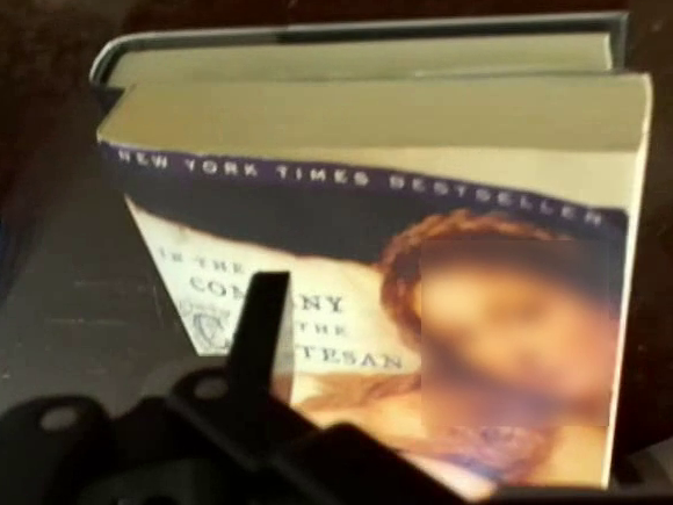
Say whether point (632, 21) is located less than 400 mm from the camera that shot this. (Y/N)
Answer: Y
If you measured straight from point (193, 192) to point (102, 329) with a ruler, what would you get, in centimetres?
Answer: ~18.5 cm
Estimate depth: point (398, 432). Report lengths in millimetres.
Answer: ~271 mm
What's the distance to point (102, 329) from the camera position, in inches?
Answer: ~14.9 in
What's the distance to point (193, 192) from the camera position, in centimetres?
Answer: ~21.4 cm
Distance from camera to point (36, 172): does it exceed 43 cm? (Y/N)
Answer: N
